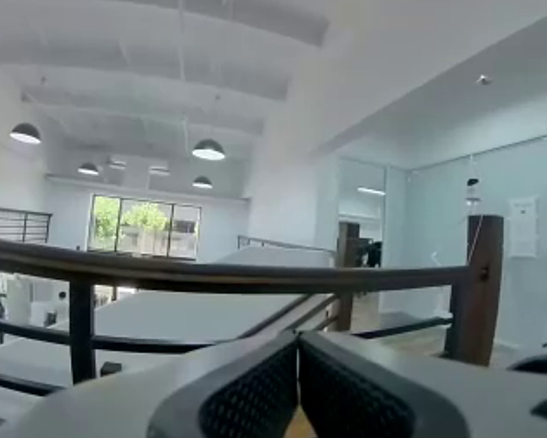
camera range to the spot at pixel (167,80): 426 cm
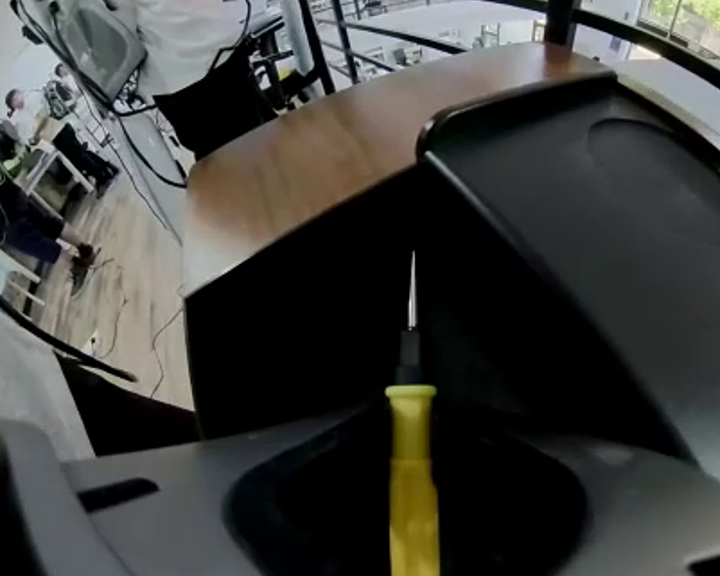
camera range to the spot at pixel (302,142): 27 cm
